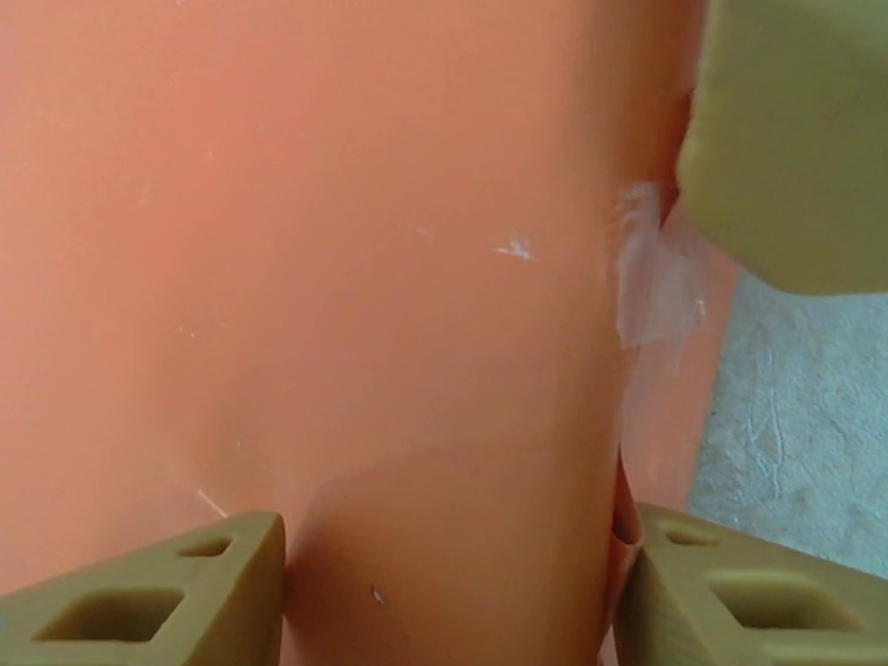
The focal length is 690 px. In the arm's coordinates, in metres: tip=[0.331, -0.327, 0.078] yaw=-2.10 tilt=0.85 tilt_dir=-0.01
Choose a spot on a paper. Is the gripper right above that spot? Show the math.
Paper: at (321, 222)
Where the gripper would land: (442, 536)
Error right in the image ≈ -0.012 m
Error up in the image ≈ 0.042 m
Image right, in the arm's axes = (cos(yaw), sin(yaw)) = (cos(-2.10), sin(-2.10)) = (-0.505, -0.863)
Image up, in the arm's axes = (-sin(yaw), cos(yaw)) = (0.863, -0.505)
Move = error right · image right + error up · image up = -0.012 · (-0.505, -0.863) + 0.042 · (0.863, -0.505) = (0.042, -0.011) m
New position = tip + move = (0.331, -0.327) + (0.042, -0.011) = (0.373, -0.338) m
Distance to move = √(0.042² + (-0.011)²) = 0.043 m
Lined up (within 0.02 m)? 0.043 ≥ 0.02, so no
